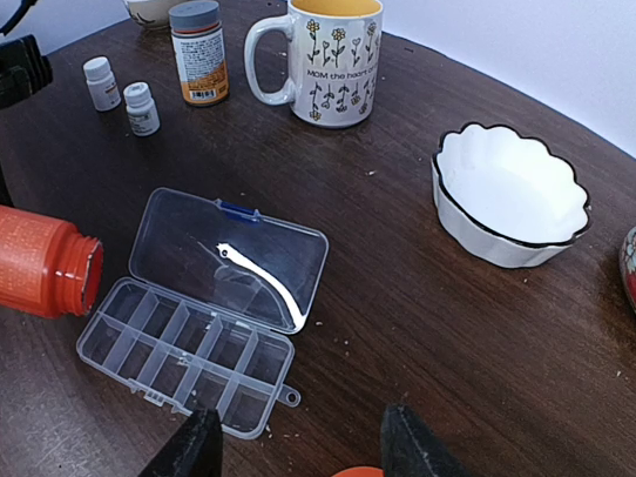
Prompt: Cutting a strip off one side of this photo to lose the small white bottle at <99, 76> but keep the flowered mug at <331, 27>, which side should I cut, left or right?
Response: left

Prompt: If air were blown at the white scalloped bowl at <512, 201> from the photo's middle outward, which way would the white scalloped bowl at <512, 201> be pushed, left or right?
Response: right

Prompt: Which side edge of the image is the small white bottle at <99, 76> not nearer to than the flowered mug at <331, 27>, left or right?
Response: right

